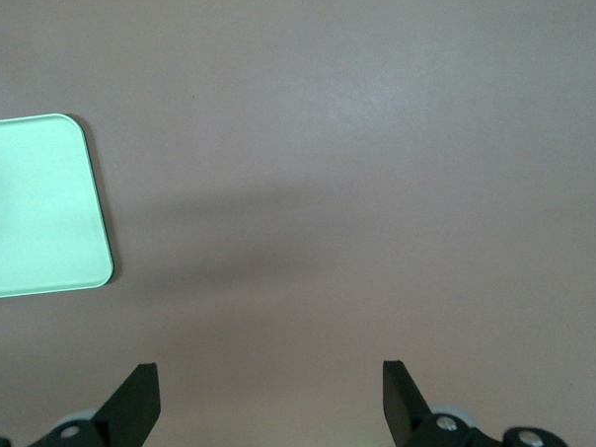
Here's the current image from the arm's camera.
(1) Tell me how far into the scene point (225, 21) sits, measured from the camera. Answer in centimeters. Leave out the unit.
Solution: 52.6
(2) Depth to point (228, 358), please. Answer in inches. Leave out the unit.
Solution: 24.8
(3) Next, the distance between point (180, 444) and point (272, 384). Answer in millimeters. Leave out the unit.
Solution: 208
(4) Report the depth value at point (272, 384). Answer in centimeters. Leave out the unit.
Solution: 63.9
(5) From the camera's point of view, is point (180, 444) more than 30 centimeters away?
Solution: Yes.
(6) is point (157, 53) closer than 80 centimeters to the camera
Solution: Yes.
